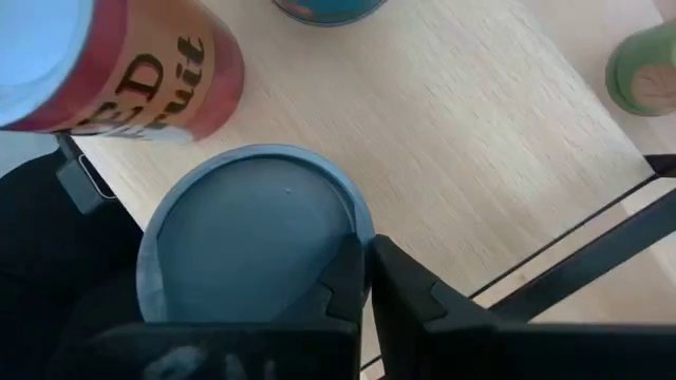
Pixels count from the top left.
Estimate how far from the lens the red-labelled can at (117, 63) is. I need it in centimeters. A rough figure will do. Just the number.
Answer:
8
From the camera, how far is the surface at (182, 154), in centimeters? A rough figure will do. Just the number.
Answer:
16
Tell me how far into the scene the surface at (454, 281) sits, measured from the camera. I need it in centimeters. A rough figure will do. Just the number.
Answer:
15
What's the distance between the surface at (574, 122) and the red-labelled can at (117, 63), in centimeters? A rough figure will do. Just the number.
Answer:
16
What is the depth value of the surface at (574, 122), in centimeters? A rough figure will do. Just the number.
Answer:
14
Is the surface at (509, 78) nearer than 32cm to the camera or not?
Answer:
yep
